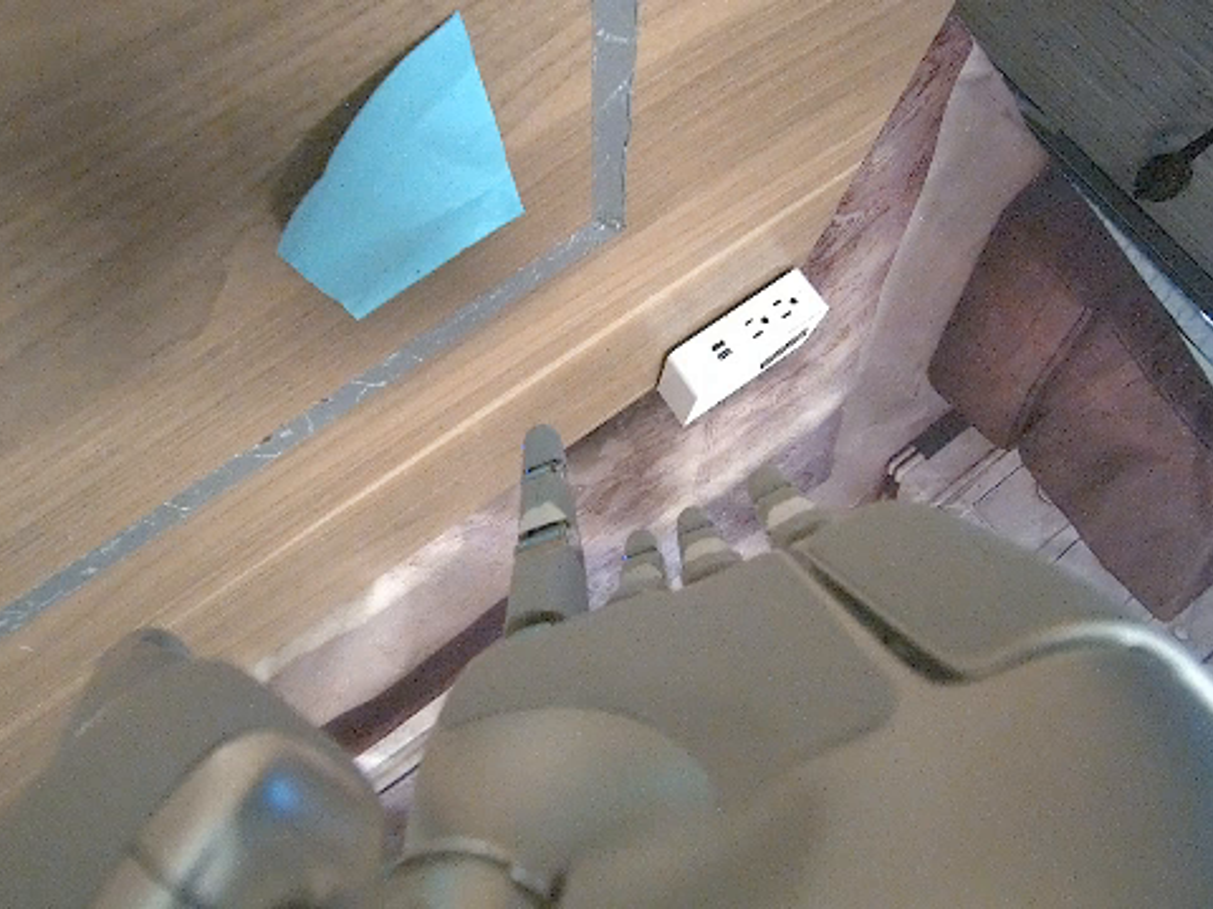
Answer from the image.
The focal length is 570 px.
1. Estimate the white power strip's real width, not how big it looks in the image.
Approx. 5.8 cm.
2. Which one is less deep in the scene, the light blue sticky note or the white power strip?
The light blue sticky note.
